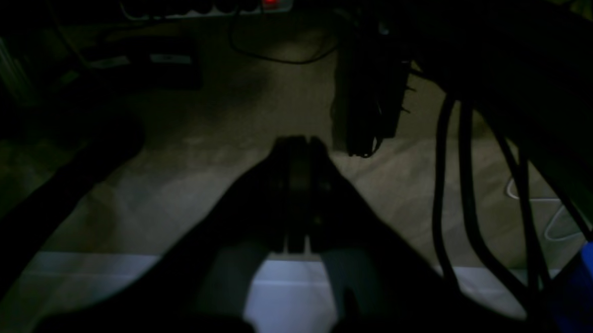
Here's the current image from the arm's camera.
3D distance between the surface at x=483, y=168 and the surface at x=473, y=267 (cm) ... 57.1
the surface at x=203, y=42 z-depth (cm) ... 61.6
estimated 3D distance, the surface at x=546, y=235 to the surface at x=170, y=215 (cm) ... 137.6
Euclidean distance the surface at x=203, y=42 to the surface at x=563, y=249 (cm) ... 144.2
